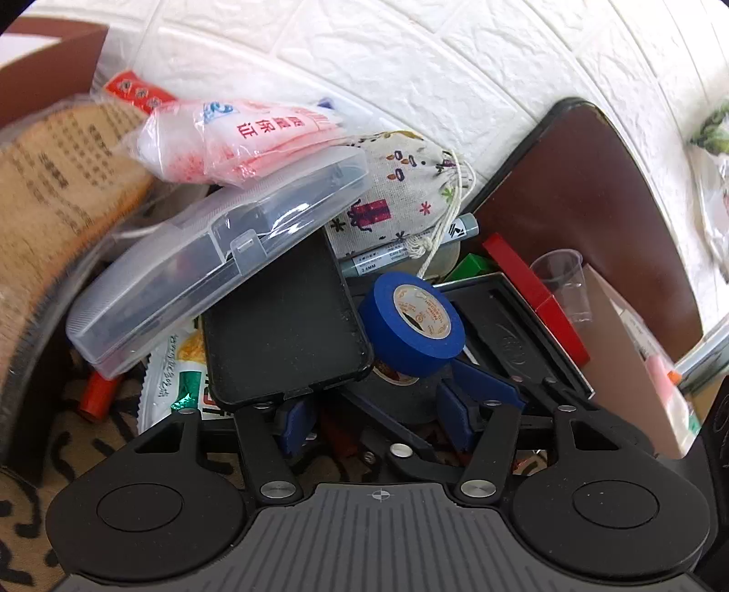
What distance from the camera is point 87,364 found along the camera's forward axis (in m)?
0.11

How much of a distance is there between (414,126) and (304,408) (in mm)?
231

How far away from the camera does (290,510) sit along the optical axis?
0.179 feet

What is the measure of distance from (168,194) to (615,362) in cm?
39.2

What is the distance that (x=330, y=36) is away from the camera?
0.598 feet

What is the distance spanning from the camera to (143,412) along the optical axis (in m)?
0.11

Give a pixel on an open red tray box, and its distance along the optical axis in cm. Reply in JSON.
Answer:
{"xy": [514, 318], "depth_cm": 25.3}

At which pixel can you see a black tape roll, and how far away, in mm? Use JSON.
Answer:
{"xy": [397, 394], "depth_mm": 161}

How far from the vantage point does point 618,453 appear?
6.1 centimetres

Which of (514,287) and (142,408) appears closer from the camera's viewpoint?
(142,408)

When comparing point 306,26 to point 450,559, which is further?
point 306,26

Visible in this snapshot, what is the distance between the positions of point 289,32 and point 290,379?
0.23 metres

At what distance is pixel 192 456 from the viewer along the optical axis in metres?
0.07

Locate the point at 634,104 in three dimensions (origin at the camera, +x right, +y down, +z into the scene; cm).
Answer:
(26.2, -20.8, 22.4)

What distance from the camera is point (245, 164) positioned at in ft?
0.42

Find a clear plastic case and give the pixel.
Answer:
[214, 260]

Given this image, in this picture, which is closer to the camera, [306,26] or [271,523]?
[271,523]

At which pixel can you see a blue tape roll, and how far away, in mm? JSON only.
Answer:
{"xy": [412, 324], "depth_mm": 163}

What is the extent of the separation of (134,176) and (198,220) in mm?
64

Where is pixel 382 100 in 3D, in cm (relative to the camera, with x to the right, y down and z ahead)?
(0.3, -16.0, 22.7)

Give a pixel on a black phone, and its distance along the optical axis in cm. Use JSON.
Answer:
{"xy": [282, 328], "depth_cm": 14.0}

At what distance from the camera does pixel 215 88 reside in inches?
7.64

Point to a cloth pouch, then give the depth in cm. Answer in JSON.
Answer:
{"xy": [401, 196], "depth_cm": 19.4}
